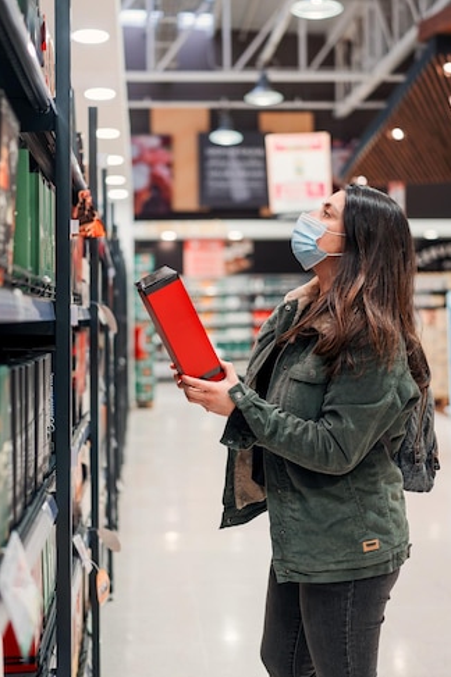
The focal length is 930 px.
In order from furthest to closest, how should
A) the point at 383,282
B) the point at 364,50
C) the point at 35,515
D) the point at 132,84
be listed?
the point at 132,84 > the point at 364,50 > the point at 383,282 > the point at 35,515

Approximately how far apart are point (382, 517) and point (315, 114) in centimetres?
1659

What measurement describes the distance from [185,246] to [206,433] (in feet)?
28.2

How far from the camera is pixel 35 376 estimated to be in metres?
1.77

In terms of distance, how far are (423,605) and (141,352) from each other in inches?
399

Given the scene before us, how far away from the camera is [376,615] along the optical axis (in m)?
2.02

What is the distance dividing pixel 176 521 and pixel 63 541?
4.23 meters

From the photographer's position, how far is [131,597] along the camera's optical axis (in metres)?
4.59

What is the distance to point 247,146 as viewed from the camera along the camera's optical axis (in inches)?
668

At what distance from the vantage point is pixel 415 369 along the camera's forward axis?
2.15 m

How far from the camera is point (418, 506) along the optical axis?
673 centimetres

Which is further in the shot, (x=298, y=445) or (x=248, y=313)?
(x=248, y=313)

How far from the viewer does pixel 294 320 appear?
219cm

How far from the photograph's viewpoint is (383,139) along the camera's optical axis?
11.5 meters

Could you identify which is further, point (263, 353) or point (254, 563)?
point (254, 563)

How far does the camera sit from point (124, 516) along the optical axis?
640cm

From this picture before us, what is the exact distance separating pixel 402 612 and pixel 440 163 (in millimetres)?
9095

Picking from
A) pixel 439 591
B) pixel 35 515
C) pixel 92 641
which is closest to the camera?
pixel 35 515

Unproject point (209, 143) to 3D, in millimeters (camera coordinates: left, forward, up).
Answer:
(296, 17080, 3585)

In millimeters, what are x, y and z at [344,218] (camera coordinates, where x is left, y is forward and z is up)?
(-266, 2086, 268)

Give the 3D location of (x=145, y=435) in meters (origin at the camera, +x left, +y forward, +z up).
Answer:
(0.95, 10.96, -1.15)

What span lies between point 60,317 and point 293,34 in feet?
53.6

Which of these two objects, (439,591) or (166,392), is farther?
(166,392)
